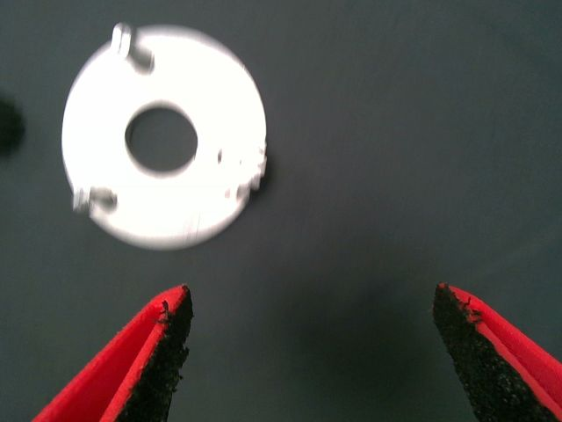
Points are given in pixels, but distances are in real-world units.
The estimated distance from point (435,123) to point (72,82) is 254 mm.
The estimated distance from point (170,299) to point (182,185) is 158 mm.
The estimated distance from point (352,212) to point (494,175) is 104 mm.
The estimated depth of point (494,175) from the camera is 237 mm.
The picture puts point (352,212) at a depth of 240 mm.
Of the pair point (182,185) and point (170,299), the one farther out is point (182,185).
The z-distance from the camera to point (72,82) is 231 mm.
